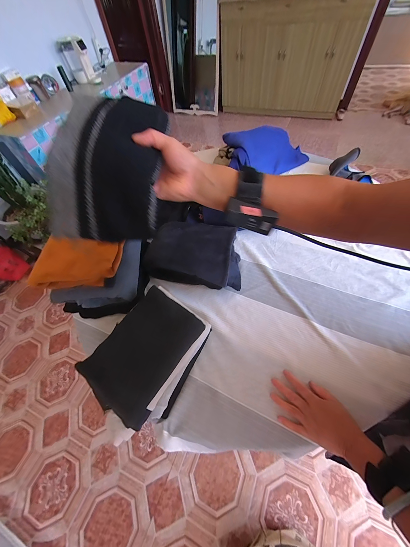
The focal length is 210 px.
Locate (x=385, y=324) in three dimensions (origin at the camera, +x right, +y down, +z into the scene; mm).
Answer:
(421, 118, 483)

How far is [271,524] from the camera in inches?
32.35

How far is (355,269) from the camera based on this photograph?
564mm

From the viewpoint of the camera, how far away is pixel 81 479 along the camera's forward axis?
955 mm

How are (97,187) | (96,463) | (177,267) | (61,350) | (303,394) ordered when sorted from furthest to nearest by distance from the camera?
(61,350) > (96,463) > (177,267) > (303,394) > (97,187)

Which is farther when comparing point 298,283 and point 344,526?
point 344,526

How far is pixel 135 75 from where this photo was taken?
6.573ft

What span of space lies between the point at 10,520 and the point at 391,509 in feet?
4.435

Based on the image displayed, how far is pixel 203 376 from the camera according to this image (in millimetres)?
458

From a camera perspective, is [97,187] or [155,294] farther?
[155,294]

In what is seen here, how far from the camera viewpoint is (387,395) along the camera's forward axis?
1.342 feet

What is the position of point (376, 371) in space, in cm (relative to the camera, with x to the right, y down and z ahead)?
(35.6, 20.3, 43.1)

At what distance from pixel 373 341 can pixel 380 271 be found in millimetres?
196

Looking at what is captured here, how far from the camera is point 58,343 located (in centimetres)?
129.6

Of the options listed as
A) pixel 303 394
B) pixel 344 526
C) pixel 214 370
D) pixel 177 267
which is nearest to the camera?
pixel 303 394

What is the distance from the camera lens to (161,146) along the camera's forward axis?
28.2 cm

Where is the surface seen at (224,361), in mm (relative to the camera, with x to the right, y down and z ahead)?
(45, 201, 474)

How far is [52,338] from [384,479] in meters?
1.594

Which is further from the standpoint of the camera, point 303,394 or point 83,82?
point 83,82

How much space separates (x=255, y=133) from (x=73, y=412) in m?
1.609

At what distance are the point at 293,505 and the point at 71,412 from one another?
1130mm

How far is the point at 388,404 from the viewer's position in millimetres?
403

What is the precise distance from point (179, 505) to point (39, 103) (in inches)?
106.55
